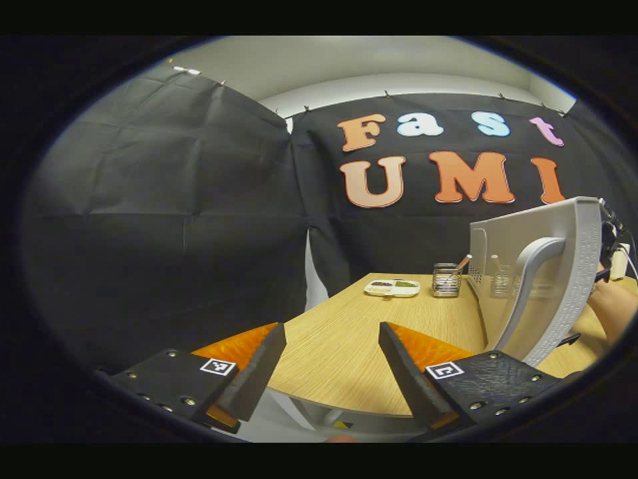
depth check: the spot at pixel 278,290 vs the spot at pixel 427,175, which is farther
The spot at pixel 278,290.
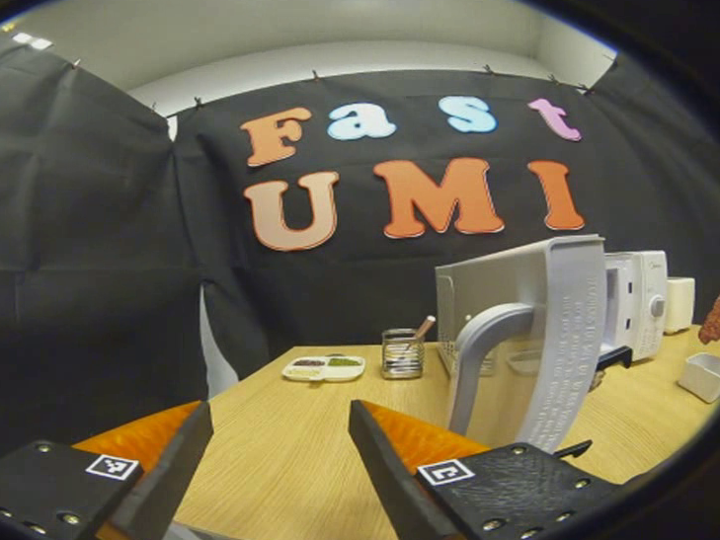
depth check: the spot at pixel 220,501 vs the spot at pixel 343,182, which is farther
The spot at pixel 343,182.
